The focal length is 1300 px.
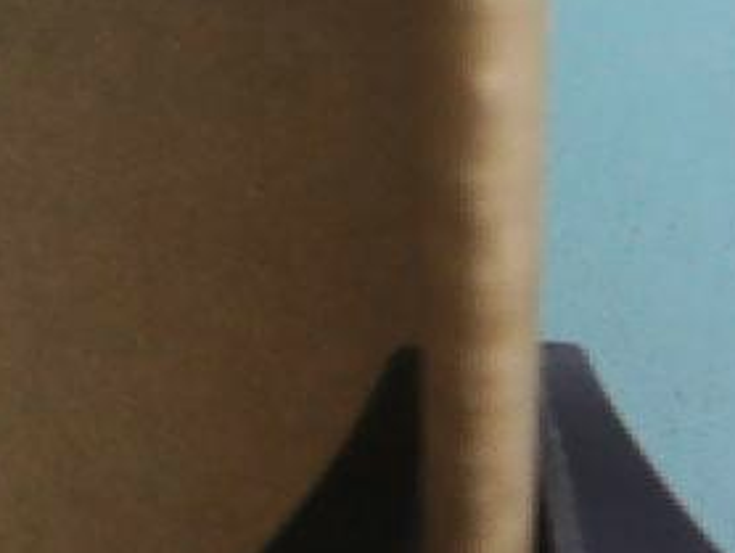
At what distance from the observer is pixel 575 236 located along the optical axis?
0.52m

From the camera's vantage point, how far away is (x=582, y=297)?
0.51 meters

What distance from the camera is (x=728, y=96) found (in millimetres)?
548

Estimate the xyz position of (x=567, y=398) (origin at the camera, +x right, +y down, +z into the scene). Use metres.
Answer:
(0.016, 0.010, 0.108)

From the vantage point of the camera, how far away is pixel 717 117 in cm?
54.4

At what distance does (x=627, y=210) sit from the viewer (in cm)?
52.8

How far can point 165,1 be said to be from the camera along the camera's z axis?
165 mm

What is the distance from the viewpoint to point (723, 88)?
54.9 cm

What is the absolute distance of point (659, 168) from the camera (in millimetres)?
535

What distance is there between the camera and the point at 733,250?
1.713 feet

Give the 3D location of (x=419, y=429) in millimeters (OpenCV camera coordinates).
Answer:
(4, 12, 103)

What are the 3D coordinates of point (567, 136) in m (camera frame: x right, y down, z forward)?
(0.083, -0.058, 0.540)
